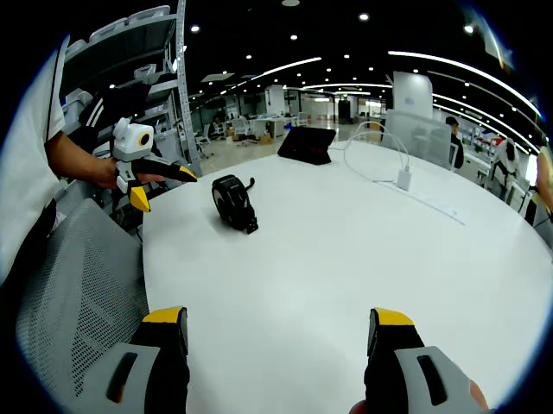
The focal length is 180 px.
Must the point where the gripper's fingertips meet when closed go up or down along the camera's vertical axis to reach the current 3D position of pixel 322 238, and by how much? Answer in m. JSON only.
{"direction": "up", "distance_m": 0.033}

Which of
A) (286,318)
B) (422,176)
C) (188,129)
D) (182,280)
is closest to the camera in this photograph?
(286,318)

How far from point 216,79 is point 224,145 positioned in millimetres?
2258

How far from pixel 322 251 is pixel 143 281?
0.315m

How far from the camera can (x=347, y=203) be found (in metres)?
0.366

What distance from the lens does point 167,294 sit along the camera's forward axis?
204mm

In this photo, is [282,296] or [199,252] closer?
[282,296]

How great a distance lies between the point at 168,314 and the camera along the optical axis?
0.087m

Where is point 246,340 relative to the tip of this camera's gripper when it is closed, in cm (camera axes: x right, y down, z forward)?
(-3.8, 6.3, 3.2)

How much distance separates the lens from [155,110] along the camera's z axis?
143.5 cm

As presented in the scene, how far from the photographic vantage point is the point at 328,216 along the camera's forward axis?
13.10 inches

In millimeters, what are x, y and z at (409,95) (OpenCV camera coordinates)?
(3675, -3547, 3269)

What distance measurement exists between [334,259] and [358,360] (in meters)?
0.143

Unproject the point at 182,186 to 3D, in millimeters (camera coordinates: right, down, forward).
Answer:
(-325, -112, 546)

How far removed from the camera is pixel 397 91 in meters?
3.555

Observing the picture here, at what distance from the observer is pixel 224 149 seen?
4.175 meters

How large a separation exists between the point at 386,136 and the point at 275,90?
5197mm

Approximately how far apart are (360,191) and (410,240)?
186 mm

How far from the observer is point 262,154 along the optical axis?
135.06 inches

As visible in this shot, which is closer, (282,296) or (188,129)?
(282,296)

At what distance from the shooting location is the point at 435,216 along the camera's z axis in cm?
30.2

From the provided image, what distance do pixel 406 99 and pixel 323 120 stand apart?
8.974ft

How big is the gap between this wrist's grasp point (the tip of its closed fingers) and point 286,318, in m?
0.069

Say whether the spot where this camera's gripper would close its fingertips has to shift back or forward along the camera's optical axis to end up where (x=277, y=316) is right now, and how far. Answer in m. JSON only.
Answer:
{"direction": "forward", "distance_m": 0.054}

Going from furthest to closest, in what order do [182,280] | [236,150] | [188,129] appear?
1. [236,150]
2. [188,129]
3. [182,280]

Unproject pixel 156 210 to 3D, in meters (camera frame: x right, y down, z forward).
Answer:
(-0.342, -0.028, 0.427)

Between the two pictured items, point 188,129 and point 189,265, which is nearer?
point 189,265
